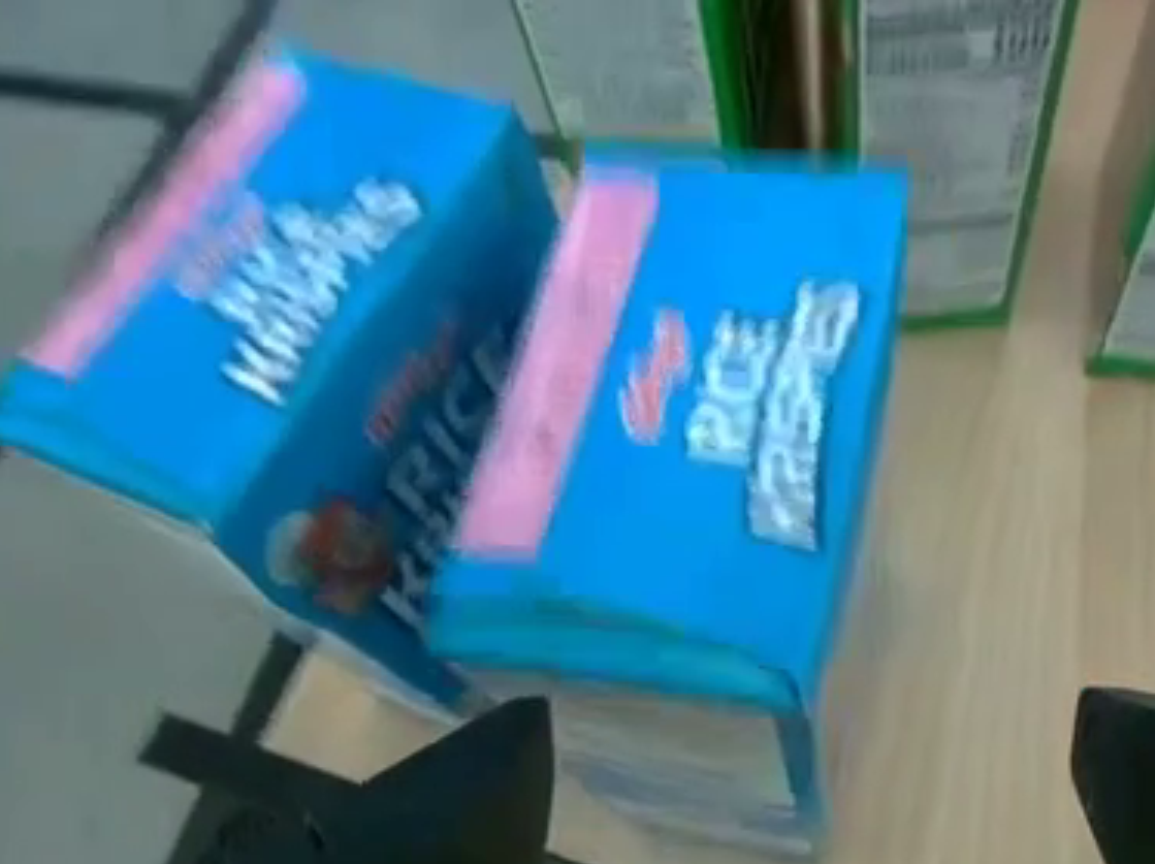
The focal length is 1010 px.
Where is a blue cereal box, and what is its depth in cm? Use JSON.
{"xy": [258, 373], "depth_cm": 12.7}
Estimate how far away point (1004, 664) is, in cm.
22.4
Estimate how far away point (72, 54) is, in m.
1.908
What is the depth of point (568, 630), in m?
0.108
